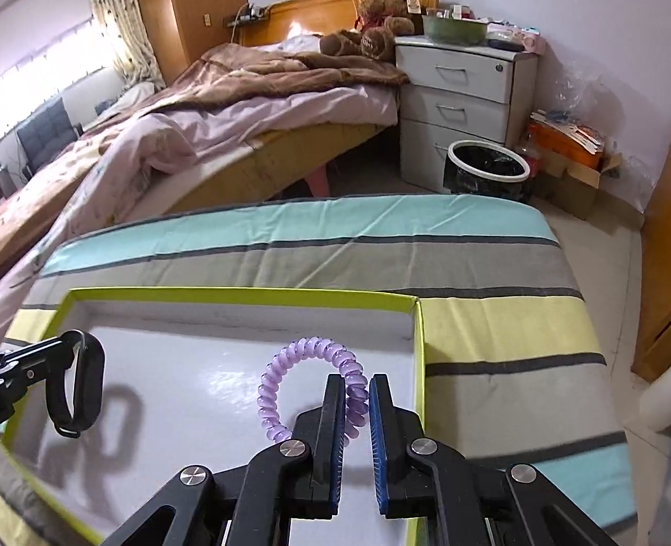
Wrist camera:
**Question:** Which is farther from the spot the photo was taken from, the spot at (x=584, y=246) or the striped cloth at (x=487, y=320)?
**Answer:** The spot at (x=584, y=246).

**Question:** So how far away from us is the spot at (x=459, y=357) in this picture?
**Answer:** 160 mm.

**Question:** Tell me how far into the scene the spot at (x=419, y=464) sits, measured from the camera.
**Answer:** 64 mm.

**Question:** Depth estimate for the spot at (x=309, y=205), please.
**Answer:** 270 mm.

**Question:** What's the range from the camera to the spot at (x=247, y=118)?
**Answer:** 743 mm.

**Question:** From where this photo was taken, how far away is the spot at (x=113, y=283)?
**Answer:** 253 mm.

